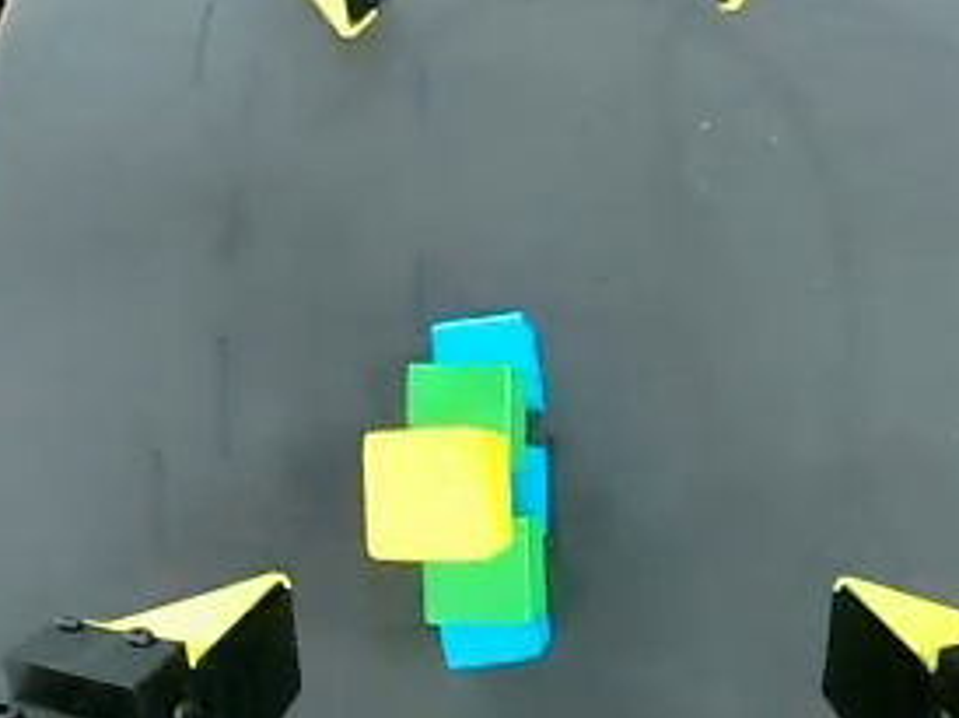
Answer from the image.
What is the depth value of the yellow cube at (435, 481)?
It's about 16.9 centimeters away.
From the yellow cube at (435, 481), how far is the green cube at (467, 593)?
They're about 4.3 centimeters apart.
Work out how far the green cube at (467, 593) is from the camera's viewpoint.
That's 19.0 centimeters.
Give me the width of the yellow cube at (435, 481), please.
Around 3.5 centimeters across.
